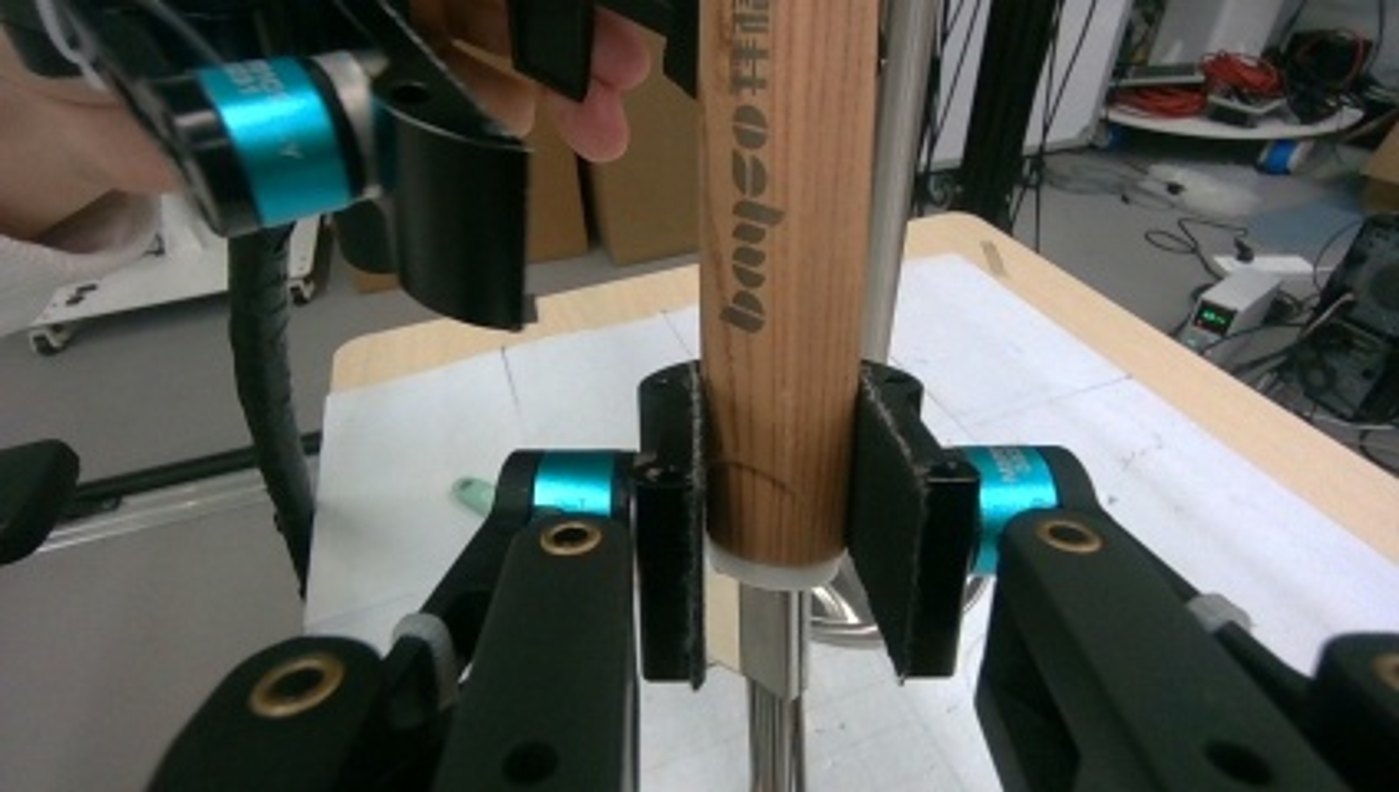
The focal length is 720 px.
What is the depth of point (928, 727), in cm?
29.1
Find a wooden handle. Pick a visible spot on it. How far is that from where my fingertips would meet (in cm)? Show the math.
Where the fingertips would meet: at (756, 436), depth: about 11.2 cm
Wooden handle: at (790, 51), depth: about 8.0 cm
Ahead = object depth - fingertip depth = 8.0 - 11.2 = -3.2 cm
Right of the fingertips: about 0.1 cm
Down from the fingertips: about -4.5 cm
Total distance = sqrt(ahead^2 + right^2 + down^2) = sqrt((-3.2)^2 + 0.1^2 + (-4.5)^2) = 5.5 cm
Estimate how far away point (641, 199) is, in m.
1.776
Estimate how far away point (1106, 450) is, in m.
0.413
